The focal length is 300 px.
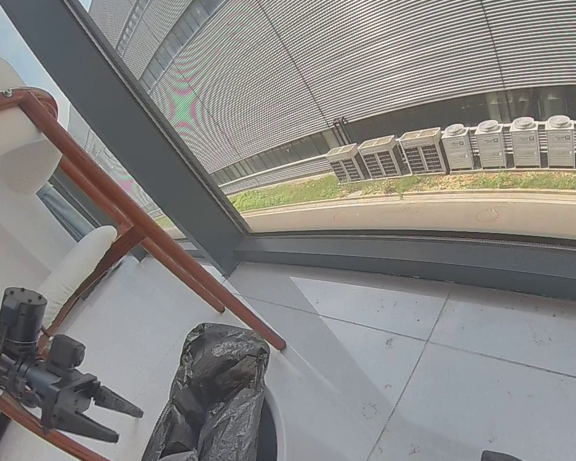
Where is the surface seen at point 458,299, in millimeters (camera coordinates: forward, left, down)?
(482, -313, 116)

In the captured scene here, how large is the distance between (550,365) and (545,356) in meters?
0.016

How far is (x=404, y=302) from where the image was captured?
1.811 ft

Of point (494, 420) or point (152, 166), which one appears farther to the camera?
point (152, 166)

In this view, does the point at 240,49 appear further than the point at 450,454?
Yes

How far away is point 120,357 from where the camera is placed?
1.145m

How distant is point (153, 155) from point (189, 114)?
7.17 inches

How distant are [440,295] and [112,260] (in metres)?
0.606

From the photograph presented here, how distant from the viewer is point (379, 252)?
2.126 ft

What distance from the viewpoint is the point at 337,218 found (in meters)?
0.775

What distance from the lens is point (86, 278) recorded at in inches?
16.83

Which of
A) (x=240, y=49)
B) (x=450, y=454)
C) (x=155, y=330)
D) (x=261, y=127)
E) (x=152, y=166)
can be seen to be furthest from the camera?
(x=155, y=330)

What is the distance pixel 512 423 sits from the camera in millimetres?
265

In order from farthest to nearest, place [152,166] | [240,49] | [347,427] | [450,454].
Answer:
[152,166], [240,49], [347,427], [450,454]

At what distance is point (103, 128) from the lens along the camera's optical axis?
33.18 inches

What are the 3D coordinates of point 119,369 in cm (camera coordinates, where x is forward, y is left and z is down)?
(106.3, 71.1, 51.5)

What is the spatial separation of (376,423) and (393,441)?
1.64 inches

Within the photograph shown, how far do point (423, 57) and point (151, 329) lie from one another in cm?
124.3

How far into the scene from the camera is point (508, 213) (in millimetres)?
446

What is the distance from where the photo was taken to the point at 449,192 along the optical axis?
0.511 m

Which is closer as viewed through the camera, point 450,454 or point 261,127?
point 450,454

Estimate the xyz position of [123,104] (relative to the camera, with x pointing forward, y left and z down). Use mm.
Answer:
(866, 497, -396)

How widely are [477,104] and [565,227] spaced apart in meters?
0.251
